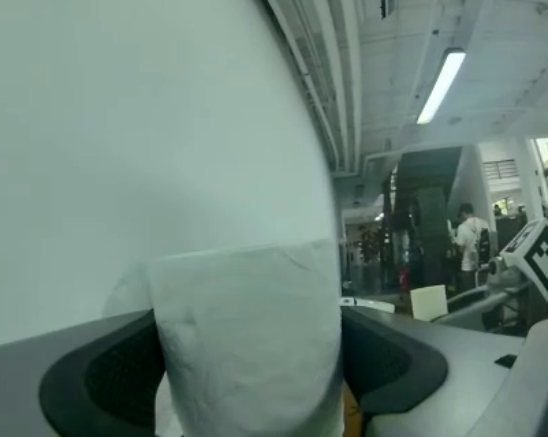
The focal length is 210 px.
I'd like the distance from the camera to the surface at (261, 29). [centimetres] 84.0 centimetres
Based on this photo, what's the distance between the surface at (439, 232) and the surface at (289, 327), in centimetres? 387.5 centimetres
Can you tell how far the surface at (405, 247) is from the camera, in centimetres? 333.2 centimetres
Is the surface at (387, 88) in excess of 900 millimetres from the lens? Yes
